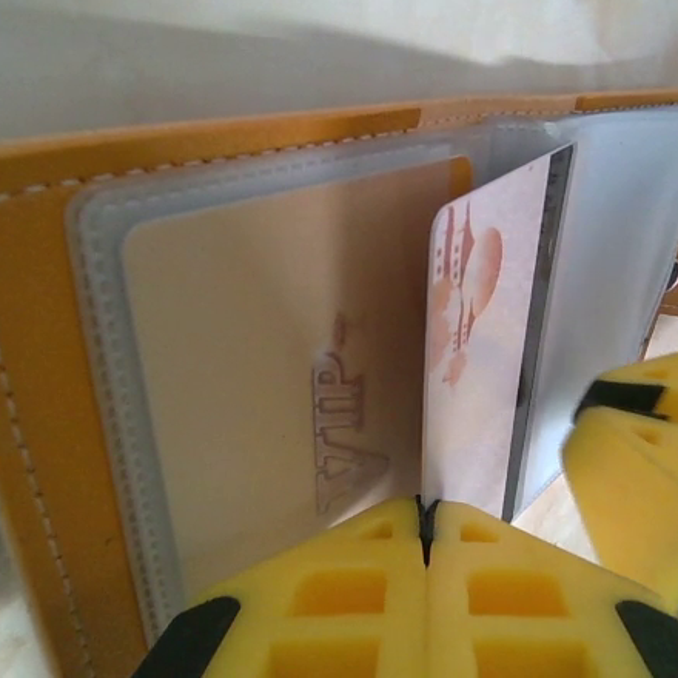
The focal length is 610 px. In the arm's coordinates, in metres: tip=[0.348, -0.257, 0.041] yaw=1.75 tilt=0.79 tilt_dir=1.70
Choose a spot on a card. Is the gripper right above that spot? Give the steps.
Card: pixel (281, 304)
Spot straight below the gripper: (368, 487)
Gap right in the image ≈ -0.012 m
Gap up in the image ≈ 0.039 m
Image right, in the arm's axes = (cos(yaw), sin(yaw)) = (cos(1.75), sin(1.75)) = (-0.178, 0.984)
Image up, in the arm's axes = (-sin(yaw), cos(yaw)) = (-0.984, -0.178)
Move = gap right × image right + gap up × image up = -0.012 × (-0.178, 0.984) + 0.039 × (-0.984, -0.178) = (-0.036, -0.019) m
New position = tip + move = (0.348, -0.257) + (-0.036, -0.019) = (0.312, -0.276) m
Distance to move = √((-0.036)² + (-0.019)²) = 0.041 m
Lined up (within 0.02 m)? 0.041 ≥ 0.02, so no
